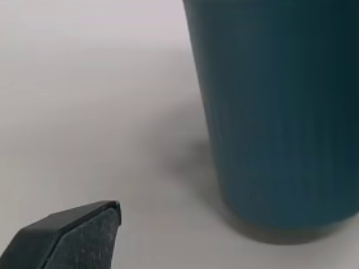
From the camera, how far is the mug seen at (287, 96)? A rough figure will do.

181 millimetres

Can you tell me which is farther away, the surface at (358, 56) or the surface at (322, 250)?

The surface at (322, 250)

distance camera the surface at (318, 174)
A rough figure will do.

192 millimetres

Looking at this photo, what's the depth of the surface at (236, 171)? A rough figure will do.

206 millimetres

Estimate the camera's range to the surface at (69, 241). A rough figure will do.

79 millimetres

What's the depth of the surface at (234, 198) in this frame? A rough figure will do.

215 millimetres

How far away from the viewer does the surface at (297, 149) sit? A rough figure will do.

188 millimetres

